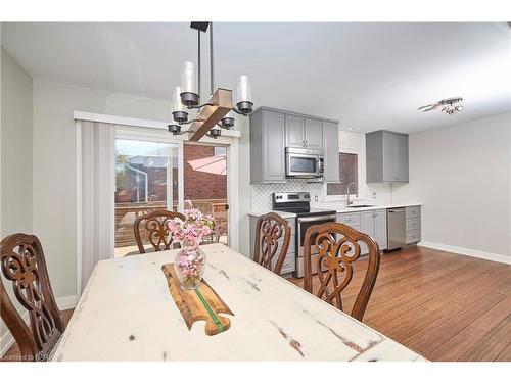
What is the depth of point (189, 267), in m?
1.10
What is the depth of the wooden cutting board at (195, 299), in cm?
93.9
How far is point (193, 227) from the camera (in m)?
1.11
